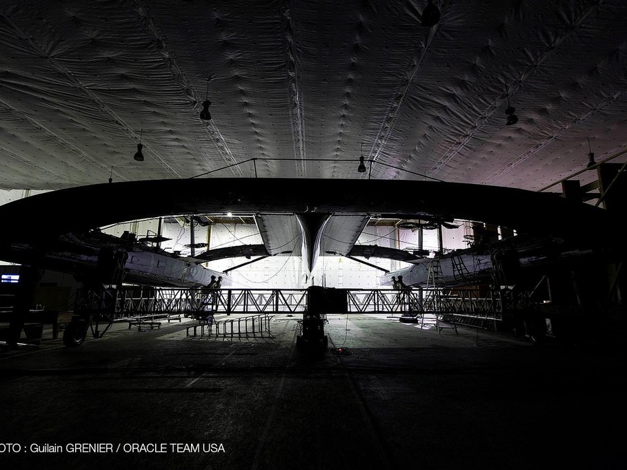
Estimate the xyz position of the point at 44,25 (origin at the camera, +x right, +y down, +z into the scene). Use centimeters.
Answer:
(-469, -365, 460)

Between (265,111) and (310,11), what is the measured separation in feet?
9.50

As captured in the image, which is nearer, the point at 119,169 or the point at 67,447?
the point at 67,447

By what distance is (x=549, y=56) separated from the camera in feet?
17.9

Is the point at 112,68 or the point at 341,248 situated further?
the point at 341,248

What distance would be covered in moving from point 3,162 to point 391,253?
58.1 ft

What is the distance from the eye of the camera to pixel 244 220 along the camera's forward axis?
80.5 ft

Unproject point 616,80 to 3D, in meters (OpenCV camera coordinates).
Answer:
(6.67, -3.40, 6.00)

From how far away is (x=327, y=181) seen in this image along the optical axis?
20.9 feet

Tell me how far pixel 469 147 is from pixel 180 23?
8505 mm

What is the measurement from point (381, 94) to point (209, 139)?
528cm

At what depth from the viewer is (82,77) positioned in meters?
5.77

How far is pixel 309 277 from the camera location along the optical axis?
13.7 metres

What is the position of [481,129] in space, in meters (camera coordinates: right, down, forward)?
(4.85, -3.07, 7.85)

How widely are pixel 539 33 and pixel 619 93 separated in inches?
132

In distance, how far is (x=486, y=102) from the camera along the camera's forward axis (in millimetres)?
6787

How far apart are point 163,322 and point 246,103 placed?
1670 centimetres

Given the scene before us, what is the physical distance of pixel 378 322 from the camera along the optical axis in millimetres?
17987

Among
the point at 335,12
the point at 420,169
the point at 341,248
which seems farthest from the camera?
the point at 341,248

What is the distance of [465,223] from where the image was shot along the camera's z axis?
64.6ft

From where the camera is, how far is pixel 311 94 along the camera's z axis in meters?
6.48

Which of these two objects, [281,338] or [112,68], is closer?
[112,68]

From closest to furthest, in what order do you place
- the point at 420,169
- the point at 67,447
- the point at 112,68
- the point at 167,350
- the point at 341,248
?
the point at 67,447 → the point at 112,68 → the point at 167,350 → the point at 420,169 → the point at 341,248
